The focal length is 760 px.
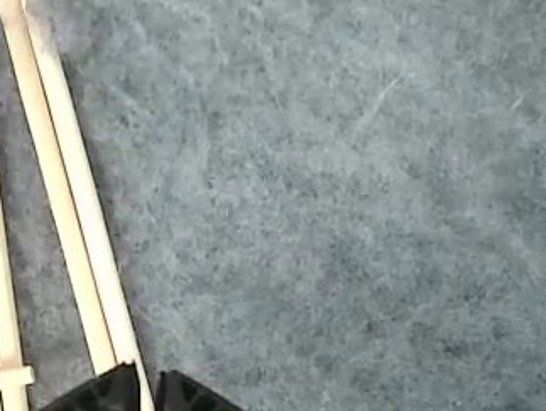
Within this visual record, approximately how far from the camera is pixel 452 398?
0.630 feet

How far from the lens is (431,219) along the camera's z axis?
0.649ft

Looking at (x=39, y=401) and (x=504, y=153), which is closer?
(x=39, y=401)

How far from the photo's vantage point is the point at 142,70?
190 millimetres

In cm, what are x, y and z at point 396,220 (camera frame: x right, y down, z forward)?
(3.1, 0.4, 19.6)

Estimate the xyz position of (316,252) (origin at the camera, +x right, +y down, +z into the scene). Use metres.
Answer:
(0.011, 0.012, 0.192)

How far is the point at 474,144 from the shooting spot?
202 millimetres

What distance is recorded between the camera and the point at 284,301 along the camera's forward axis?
18.9 centimetres

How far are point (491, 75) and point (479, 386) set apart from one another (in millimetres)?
79

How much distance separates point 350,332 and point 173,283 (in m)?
0.046

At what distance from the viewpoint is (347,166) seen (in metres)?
0.196

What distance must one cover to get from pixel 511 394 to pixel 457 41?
0.091 meters

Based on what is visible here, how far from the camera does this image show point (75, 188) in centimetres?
17.9

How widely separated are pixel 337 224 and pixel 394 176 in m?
0.019

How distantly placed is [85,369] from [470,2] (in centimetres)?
13.5

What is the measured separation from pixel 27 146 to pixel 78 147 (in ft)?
0.043

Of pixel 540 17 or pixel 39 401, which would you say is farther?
pixel 540 17

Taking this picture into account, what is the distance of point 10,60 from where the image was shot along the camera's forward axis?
0.606ft

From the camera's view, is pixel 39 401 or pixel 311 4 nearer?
pixel 39 401

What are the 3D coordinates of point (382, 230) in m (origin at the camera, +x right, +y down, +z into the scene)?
(0.027, 0.007, 0.195)

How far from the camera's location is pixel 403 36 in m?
0.203
